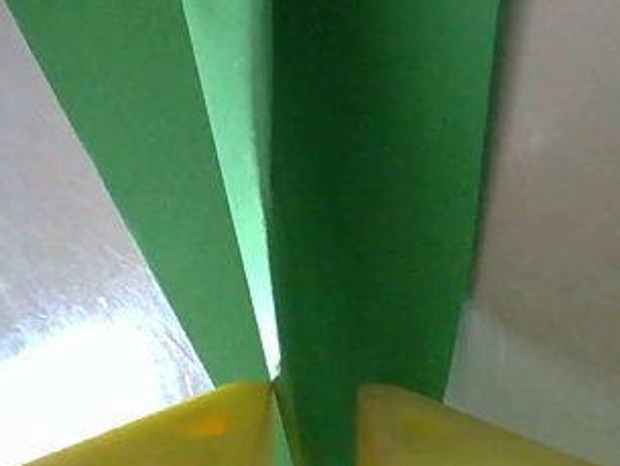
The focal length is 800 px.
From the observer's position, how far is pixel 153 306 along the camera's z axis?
0.15 meters

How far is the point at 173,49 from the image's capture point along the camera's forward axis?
0.371 ft

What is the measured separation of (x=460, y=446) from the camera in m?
0.08

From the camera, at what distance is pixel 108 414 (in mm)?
181

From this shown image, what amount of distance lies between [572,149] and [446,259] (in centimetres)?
2.1

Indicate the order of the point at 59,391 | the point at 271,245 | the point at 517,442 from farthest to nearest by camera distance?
the point at 59,391, the point at 271,245, the point at 517,442

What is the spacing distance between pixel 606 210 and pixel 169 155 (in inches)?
2.76

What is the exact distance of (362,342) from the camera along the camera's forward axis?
0.11 metres

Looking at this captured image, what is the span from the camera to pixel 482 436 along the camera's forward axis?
7.9cm

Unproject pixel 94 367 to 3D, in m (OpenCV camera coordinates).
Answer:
(-0.047, 0.029, 0.177)

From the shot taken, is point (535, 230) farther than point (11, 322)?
No

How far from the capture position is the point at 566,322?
86 millimetres

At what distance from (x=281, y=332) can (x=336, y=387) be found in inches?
0.41

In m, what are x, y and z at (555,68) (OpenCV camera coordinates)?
(0.023, -0.016, 0.075)

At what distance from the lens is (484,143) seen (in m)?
0.08

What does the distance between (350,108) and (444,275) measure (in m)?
0.02

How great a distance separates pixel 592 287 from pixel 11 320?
16.1 centimetres

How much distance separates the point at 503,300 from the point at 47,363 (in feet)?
0.45

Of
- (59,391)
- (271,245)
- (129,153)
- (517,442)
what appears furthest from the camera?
(59,391)

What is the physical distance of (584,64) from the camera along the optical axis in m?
0.07

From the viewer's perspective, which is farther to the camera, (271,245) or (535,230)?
(271,245)

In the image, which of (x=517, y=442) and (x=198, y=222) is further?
(x=198, y=222)

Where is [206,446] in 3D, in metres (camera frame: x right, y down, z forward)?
(-0.010, 0.020, 0.077)
